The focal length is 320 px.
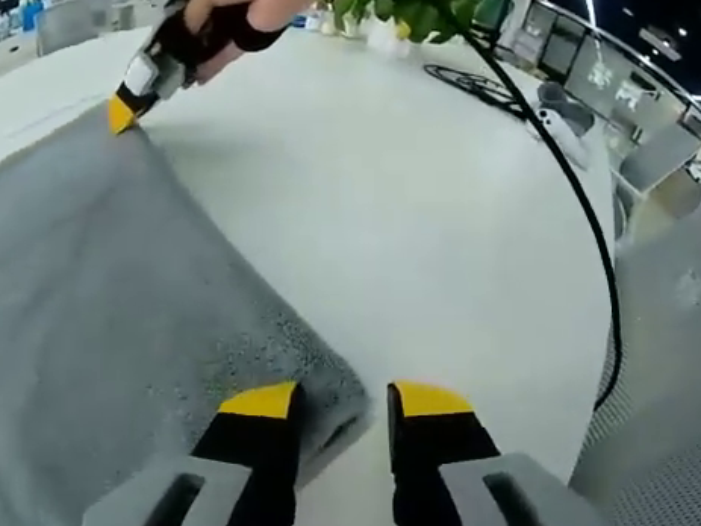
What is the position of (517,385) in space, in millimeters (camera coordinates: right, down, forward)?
(89, 68, 149)

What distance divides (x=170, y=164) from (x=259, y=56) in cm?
34.2

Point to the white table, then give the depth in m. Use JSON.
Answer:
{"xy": [385, 203], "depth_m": 0.225}

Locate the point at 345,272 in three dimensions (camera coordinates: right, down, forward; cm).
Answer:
(-0.3, 0.5, 17.7)

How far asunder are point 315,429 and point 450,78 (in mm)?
696

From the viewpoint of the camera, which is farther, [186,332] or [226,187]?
[226,187]

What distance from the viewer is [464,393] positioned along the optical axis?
0.465 feet

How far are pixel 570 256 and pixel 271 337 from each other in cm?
25.5

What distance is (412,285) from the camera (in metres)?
0.180

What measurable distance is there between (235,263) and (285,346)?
0.053 meters

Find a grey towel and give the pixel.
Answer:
(52,294)

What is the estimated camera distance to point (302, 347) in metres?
0.140

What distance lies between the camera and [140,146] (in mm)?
205

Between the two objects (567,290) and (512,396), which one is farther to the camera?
(567,290)

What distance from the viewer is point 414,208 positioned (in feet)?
0.755

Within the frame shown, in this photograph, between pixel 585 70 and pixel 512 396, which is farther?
pixel 585 70

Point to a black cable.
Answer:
[588, 208]

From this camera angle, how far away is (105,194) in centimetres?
16.8

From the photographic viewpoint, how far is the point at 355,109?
0.333 metres

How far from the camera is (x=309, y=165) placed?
23.8cm
